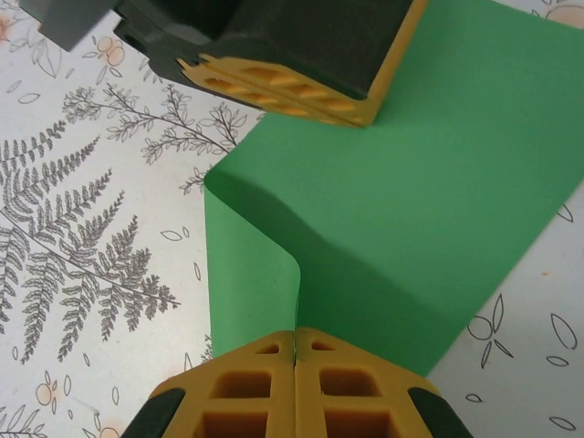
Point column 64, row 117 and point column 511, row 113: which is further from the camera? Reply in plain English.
That's point column 64, row 117.
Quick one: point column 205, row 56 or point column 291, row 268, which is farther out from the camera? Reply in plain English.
Point column 291, row 268, it's more distant.
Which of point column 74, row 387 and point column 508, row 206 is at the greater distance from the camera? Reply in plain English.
I think point column 74, row 387.
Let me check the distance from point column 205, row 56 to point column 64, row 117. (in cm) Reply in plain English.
About 12.3 cm, straight-line.
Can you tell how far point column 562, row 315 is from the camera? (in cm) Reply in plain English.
Estimated at 9.9 cm.
